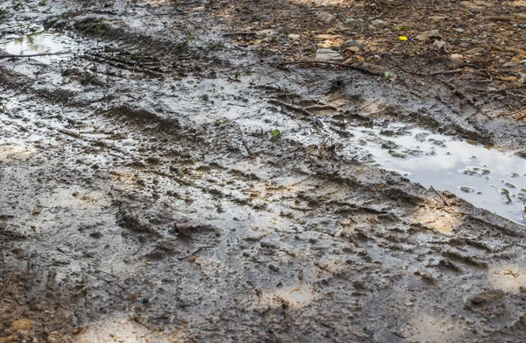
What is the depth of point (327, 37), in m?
5.34
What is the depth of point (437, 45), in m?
4.82
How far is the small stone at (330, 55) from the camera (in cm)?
479.3
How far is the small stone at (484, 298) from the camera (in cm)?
220.9
